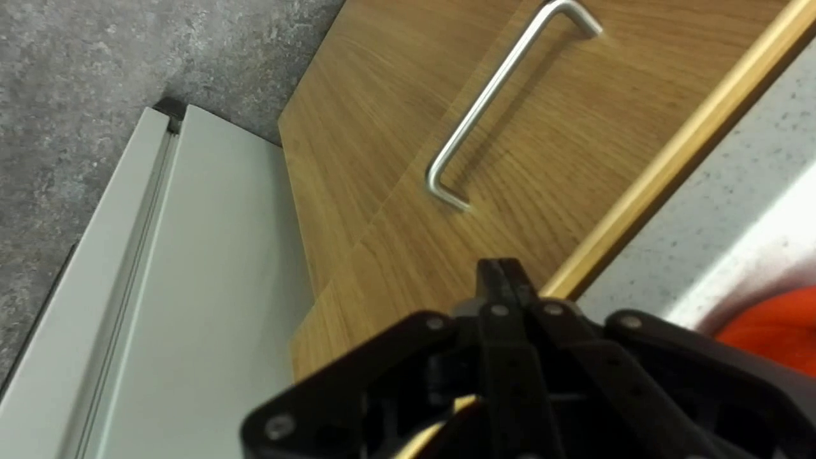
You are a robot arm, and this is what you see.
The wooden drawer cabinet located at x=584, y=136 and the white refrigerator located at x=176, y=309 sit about 0.35 m from each other.
